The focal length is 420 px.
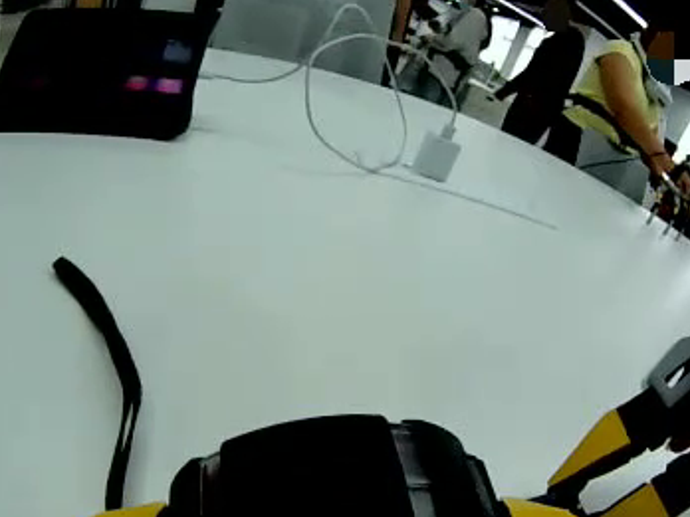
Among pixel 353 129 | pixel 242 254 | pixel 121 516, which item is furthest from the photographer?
pixel 353 129

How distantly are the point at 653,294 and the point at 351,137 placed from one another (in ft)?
1.687

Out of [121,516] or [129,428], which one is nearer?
[121,516]

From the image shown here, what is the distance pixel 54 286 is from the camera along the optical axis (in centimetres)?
19.3

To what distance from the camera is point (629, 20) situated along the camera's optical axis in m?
3.720

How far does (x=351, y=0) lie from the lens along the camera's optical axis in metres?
1.032

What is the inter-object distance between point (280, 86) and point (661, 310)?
71.2 centimetres

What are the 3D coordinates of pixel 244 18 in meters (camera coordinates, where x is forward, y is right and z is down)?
(0.969, -0.262, -0.652)

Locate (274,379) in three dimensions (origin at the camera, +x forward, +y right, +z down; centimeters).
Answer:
(19.4, -3.4, 5.8)

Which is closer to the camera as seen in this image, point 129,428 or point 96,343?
point 129,428

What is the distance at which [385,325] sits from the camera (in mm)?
253

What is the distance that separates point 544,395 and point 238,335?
19.8 centimetres

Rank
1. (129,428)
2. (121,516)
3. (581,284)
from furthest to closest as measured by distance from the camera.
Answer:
1. (581,284)
2. (129,428)
3. (121,516)

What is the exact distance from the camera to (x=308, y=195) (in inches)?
14.37

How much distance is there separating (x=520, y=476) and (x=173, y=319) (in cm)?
20.2

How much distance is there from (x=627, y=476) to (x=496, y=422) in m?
0.115

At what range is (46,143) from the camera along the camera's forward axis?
31.6cm

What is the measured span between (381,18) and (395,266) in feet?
3.424

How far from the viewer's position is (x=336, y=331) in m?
0.235

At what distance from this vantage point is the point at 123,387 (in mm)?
151

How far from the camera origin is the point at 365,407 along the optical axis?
0.646ft

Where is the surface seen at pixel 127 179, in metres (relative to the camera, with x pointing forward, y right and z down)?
(0.302, -0.173, -0.068)

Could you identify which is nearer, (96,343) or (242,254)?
(96,343)
